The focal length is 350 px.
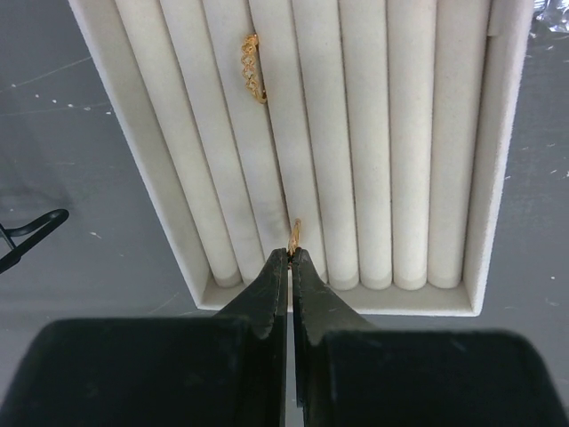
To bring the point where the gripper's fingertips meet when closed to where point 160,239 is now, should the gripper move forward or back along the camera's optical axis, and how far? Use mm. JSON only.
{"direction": "forward", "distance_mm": 49}

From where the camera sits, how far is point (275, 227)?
0.16m

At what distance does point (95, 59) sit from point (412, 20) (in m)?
0.10

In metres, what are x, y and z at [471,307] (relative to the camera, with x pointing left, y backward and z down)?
(-0.077, -0.145, 0.039)

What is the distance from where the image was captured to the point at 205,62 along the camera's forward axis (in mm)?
126

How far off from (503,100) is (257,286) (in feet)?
0.30

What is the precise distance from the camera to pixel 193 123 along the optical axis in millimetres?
141

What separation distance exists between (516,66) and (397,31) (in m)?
0.04

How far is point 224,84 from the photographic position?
129mm

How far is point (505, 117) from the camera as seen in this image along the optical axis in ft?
0.34

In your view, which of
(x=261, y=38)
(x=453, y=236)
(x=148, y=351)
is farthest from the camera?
(x=453, y=236)

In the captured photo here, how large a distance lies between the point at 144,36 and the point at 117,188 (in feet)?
0.29

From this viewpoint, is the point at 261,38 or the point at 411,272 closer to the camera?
the point at 261,38

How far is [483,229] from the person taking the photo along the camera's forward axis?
12.9 centimetres

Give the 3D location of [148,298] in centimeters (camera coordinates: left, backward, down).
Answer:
(9.3, -22.9, 5.6)

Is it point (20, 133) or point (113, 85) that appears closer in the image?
point (113, 85)

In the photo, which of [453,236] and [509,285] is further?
[509,285]

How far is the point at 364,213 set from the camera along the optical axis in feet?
0.48

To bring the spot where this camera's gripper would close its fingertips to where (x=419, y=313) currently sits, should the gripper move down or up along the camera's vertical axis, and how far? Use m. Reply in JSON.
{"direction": "down", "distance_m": 0.024}

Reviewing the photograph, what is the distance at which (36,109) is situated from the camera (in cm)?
16.8

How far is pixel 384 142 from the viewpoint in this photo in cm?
12.9

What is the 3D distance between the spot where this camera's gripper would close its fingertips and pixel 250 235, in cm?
2.6

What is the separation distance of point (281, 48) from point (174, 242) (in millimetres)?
93

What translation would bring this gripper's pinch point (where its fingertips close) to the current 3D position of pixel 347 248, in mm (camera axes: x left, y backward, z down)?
(-25, -8, -4)

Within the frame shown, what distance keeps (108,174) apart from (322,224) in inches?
4.54

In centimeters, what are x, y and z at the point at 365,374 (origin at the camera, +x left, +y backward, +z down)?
(-0.7, -3.1, 1.4)

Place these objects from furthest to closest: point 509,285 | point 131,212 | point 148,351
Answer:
point 131,212
point 509,285
point 148,351
